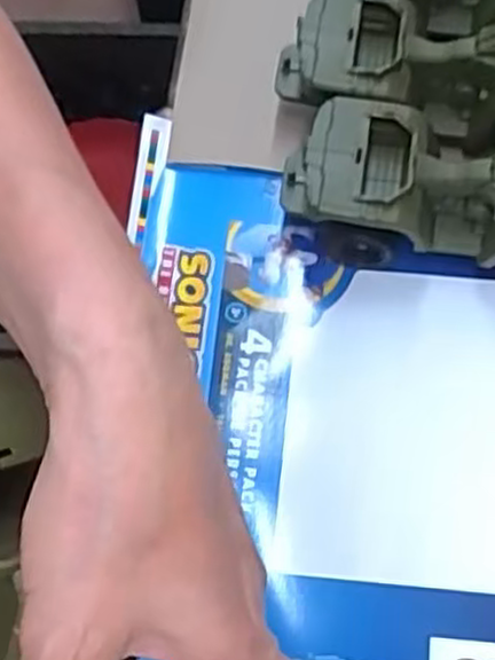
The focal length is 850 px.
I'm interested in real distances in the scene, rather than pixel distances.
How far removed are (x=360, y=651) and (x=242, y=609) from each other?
26.5cm

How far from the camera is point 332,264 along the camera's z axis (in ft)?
1.772

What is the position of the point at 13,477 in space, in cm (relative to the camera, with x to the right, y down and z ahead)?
(-6.5, 4.1, 23.6)

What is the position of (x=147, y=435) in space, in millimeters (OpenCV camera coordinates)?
(-24, 25, 202)

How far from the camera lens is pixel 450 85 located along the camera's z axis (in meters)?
0.536

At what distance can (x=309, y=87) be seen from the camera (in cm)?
52.0

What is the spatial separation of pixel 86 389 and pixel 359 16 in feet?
1.319

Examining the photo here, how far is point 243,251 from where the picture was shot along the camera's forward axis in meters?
0.553

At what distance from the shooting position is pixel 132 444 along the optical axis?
20.1 centimetres

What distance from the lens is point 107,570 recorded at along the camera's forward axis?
0.199 m

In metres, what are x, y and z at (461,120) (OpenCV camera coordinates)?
(0.136, -0.132, 0.547)

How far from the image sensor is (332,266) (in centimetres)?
54.1

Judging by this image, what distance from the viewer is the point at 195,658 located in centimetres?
21.7

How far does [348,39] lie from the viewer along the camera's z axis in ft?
1.713
